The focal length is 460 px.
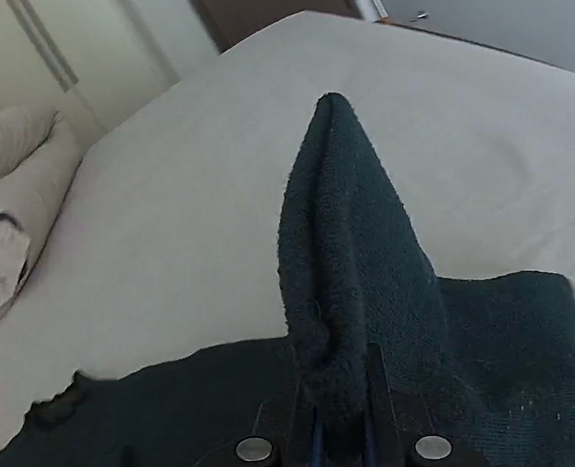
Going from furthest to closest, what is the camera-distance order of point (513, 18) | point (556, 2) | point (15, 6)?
point (15, 6)
point (513, 18)
point (556, 2)

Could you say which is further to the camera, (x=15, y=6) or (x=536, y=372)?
(x=15, y=6)

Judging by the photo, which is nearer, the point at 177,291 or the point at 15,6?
the point at 177,291

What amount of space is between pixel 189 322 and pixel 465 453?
36.1cm

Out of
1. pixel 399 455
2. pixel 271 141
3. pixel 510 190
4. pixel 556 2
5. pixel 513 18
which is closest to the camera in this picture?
pixel 399 455

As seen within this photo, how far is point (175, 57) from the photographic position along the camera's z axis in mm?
2267

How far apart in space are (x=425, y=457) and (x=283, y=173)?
1.512 ft

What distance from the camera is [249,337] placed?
35.5 cm

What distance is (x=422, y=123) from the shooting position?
0.43m

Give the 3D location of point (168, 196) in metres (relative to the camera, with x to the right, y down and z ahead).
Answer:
(-0.178, -0.055, 0.666)

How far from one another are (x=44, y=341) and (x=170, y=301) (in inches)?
9.66

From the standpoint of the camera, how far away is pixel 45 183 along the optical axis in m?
0.88

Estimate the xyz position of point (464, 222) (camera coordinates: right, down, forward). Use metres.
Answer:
(0.126, -0.008, 0.310)

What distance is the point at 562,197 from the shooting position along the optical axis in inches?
10.50

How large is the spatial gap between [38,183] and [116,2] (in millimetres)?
1363

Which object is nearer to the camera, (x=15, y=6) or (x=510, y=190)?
(x=510, y=190)

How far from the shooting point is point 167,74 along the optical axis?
210.5cm

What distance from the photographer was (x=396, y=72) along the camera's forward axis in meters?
0.54

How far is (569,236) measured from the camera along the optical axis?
24.4cm

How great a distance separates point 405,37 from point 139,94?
1.71m

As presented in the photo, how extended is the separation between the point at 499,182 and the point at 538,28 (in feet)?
4.21

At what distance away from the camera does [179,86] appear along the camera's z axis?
4.185ft

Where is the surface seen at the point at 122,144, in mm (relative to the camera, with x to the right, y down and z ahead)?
(-424, -225, 1101)
